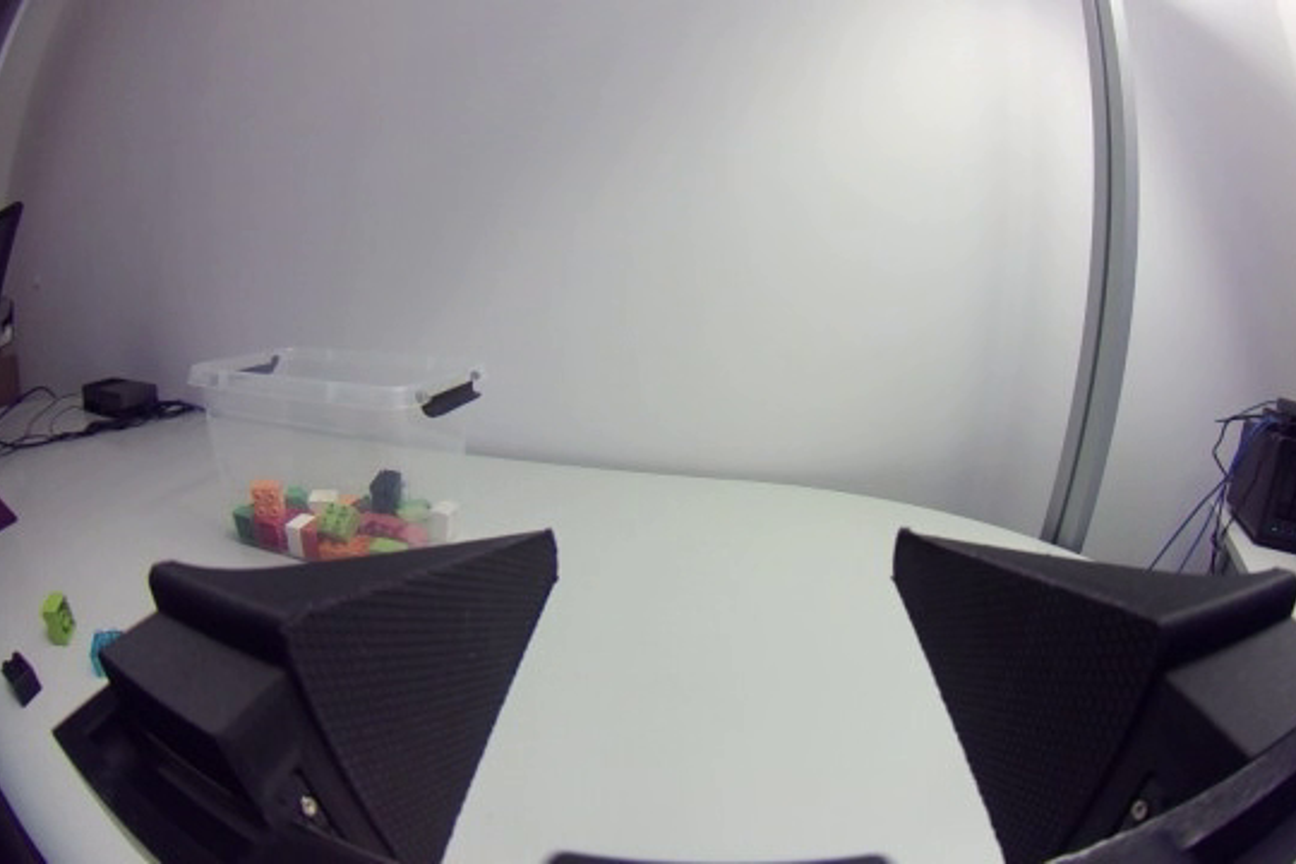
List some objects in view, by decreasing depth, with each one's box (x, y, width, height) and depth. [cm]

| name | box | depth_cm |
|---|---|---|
| colorful toy block | [425, 502, 33, 40] | 45.3 |
| colorful toy block | [286, 514, 31, 45] | 37.2 |
| colorful toy block | [370, 470, 33, 44] | 37.1 |
| colorful toy block | [254, 516, 34, 36] | 37.1 |
| green toy block | [317, 504, 43, 38] | 37.1 |
| clear plastic bin | [190, 348, 295, 211] | 35.4 |

